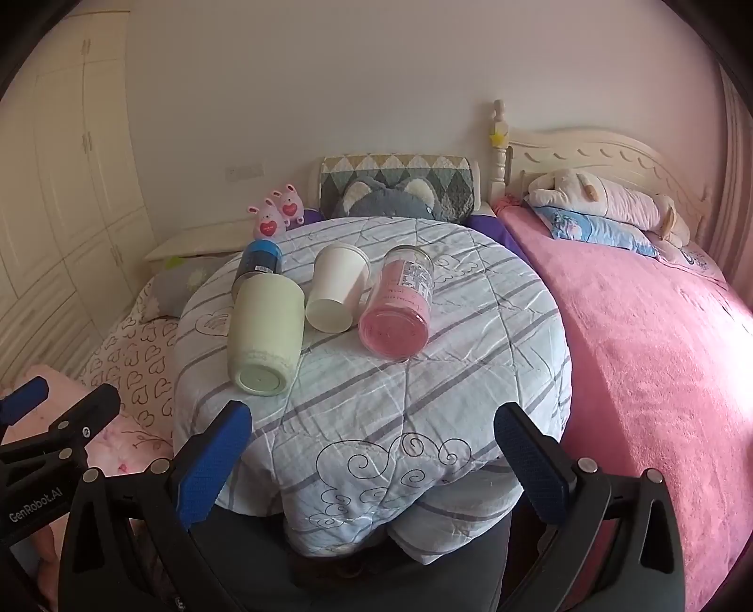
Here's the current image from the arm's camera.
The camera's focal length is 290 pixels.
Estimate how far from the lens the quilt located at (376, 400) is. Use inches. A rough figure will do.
Roughly 10 inches.
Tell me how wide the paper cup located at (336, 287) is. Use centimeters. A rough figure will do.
Roughly 6 centimeters.
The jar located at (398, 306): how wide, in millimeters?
Roughly 62 millimeters.
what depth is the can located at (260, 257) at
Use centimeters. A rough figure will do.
Roughly 37 centimeters.
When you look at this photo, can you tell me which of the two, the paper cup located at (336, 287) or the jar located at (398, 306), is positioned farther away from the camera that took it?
The paper cup.
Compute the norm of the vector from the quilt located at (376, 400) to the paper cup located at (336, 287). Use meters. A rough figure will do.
Roughly 0.13 meters.
